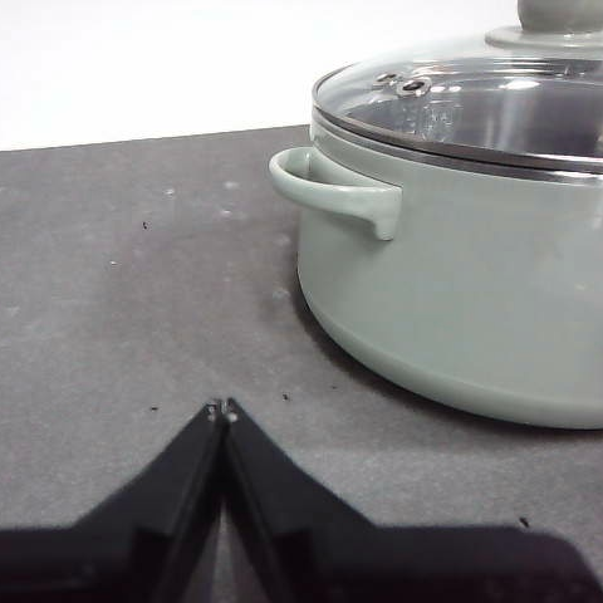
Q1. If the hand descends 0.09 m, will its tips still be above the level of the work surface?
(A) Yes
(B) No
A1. (A)

